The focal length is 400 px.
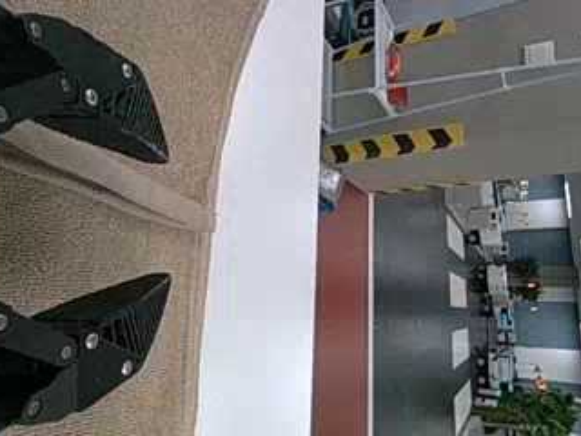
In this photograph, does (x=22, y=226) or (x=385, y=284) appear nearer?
(x=22, y=226)

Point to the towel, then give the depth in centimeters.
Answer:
(100,240), 21.4 centimeters

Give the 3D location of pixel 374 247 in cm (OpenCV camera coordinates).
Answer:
(69.7, 24.6, 321.7)

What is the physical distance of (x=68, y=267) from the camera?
19.8cm

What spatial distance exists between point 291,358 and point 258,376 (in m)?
0.06

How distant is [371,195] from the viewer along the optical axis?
3.18 m

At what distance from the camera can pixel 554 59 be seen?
1.76 m

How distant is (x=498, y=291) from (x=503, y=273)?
1.577 ft

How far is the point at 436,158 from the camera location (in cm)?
218.5

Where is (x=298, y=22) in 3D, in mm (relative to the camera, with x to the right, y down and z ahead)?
(10, -223, 448)

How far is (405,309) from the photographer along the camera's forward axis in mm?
3887

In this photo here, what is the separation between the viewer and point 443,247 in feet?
19.31

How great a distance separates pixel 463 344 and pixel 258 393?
24.227 ft

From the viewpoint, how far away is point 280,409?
362mm

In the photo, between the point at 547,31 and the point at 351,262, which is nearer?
the point at 547,31

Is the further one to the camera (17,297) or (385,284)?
(385,284)

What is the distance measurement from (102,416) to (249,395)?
13.9 cm

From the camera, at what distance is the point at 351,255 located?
281.0cm
